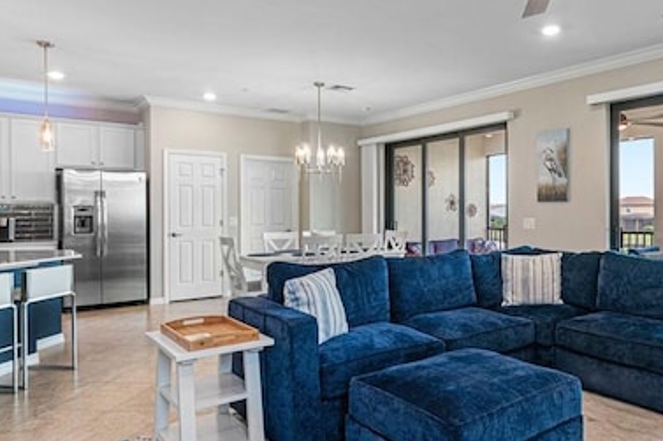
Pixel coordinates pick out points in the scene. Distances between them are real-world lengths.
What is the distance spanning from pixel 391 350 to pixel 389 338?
149 mm

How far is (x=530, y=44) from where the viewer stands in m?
4.27

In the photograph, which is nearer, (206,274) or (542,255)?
(542,255)

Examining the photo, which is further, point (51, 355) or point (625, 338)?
point (51, 355)

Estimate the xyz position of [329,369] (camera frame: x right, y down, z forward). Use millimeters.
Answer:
(12, 769, 2639)

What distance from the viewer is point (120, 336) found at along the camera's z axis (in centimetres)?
534

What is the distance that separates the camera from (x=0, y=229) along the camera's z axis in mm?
6693

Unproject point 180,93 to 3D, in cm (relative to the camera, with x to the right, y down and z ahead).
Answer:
(-182, -160, 671)

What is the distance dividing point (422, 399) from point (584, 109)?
13.1 ft

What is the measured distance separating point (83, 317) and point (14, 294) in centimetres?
256

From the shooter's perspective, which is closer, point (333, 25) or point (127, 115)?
point (333, 25)

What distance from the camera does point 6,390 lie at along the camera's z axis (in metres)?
3.93

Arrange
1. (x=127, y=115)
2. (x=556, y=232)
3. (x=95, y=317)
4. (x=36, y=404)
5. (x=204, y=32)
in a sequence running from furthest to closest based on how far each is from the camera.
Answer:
(x=127, y=115), (x=95, y=317), (x=556, y=232), (x=204, y=32), (x=36, y=404)

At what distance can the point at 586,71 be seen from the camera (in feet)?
15.6

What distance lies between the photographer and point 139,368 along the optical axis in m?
4.27

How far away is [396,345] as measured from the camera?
2868 mm

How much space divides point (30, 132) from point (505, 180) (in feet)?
18.7

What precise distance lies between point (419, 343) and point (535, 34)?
281cm

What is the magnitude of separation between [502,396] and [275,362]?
3.83ft

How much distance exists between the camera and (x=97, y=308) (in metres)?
6.75

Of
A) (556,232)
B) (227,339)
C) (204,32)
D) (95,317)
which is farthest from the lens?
(95,317)

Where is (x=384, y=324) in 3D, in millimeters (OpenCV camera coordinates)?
(371, 686, 3327)

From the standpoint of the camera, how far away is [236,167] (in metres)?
7.50
